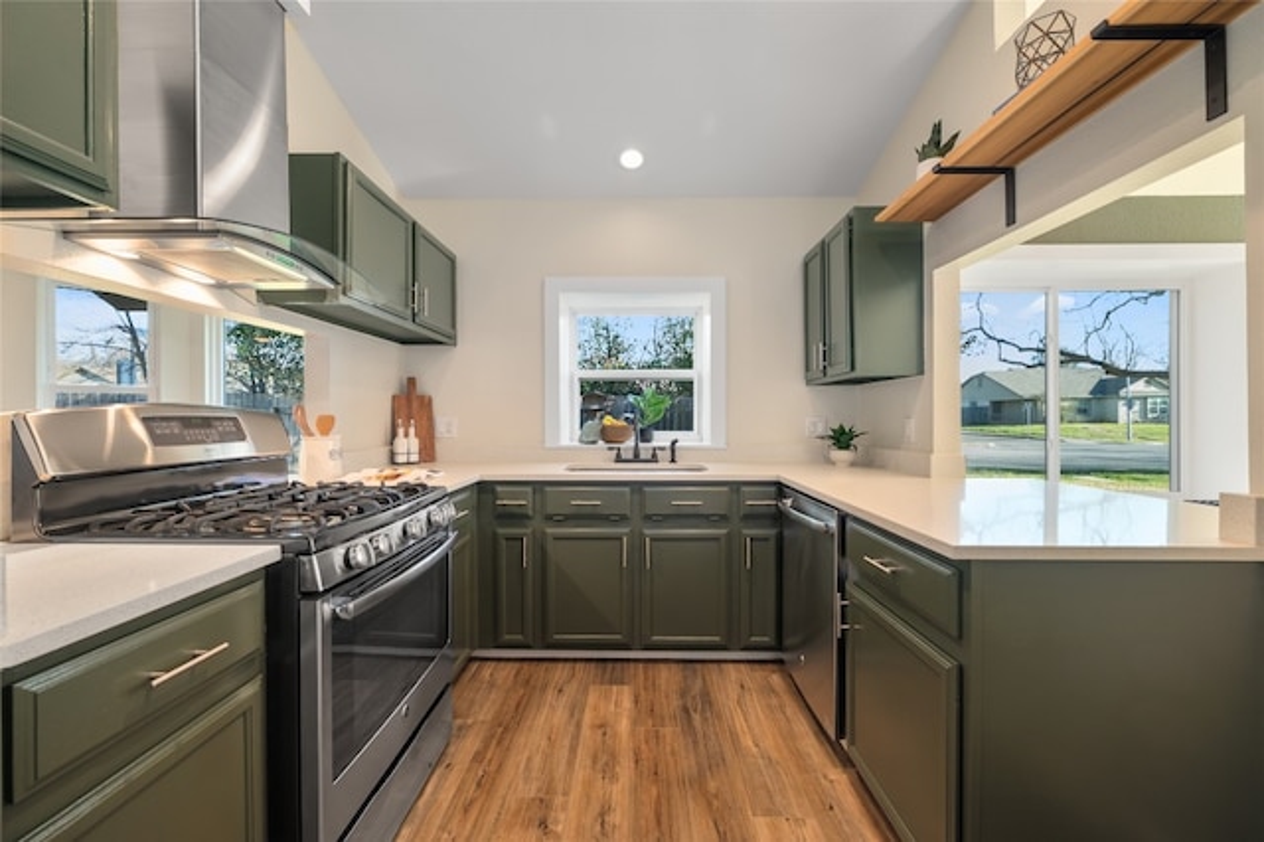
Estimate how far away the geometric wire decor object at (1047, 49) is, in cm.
170.3
